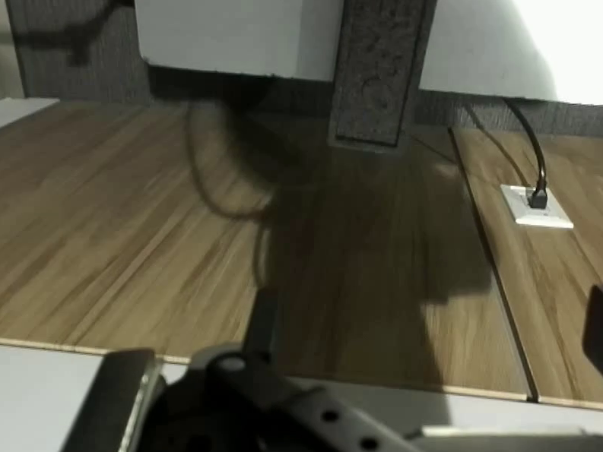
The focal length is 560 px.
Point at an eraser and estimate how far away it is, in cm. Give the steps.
Position in the image: (384, 59)
Opposite edges: (336, 54), (422, 65)
Size in the image = sqrt((422 - 336)^2 + (65 - 54)^2) = 87 px
Actual size: about 5.0 cm
Depth = focal length * actual size / size in the image = 560 * 5.0 / 87 = 32.2 cm
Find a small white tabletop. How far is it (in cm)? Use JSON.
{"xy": [239, 29], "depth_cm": 34.4}
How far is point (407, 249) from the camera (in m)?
0.751
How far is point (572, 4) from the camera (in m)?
0.322
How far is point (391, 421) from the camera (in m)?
0.481
